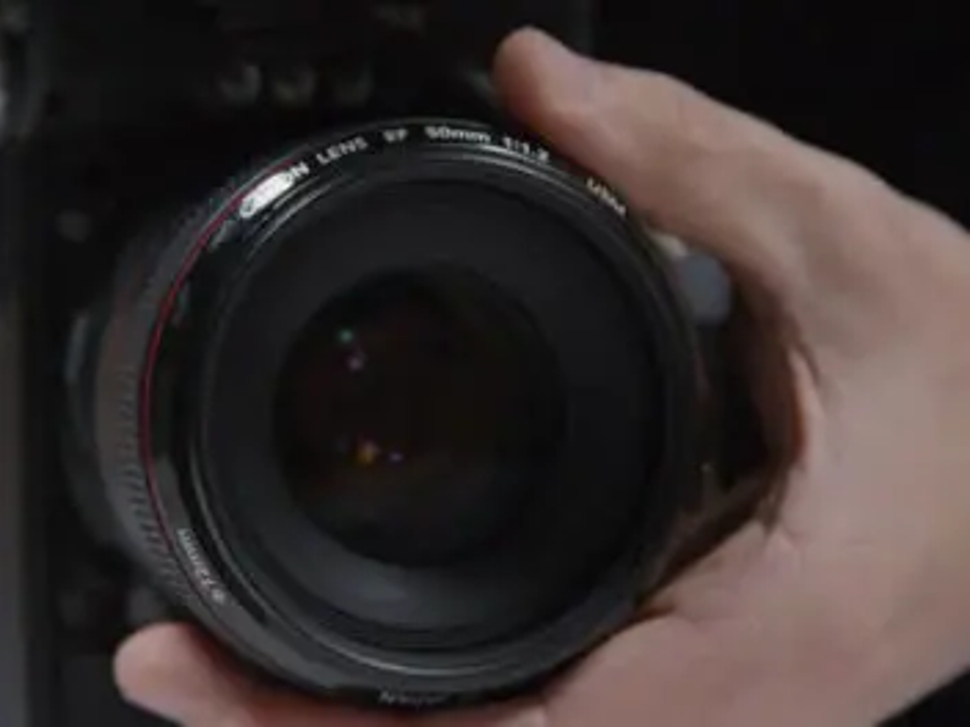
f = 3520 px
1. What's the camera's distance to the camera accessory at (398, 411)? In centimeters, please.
The estimated depth of the camera accessory at (398, 411) from the camera is 50.9 cm.
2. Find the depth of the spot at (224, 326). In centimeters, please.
Along the camera's viewing axis, the spot at (224, 326) is 46.3 cm out.
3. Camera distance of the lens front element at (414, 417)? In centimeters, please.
The lens front element at (414, 417) lies at roughly 50.8 cm from the camera.
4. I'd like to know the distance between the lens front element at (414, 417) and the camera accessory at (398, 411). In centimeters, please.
The direct distance between the lens front element at (414, 417) and the camera accessory at (398, 411) works out to 0.3 cm.
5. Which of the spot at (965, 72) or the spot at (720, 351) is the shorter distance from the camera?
When the spot at (965, 72) and the spot at (720, 351) are compared by distance to the camera, the closer is the spot at (720, 351).
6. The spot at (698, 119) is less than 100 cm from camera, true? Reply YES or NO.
YES
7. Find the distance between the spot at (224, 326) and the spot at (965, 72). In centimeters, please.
distance from the spot at (224, 326) to the spot at (965, 72) is roughly 19.3 cm
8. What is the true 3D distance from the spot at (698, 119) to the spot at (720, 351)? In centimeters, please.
The spot at (698, 119) and the spot at (720, 351) are 4.4 cm apart.
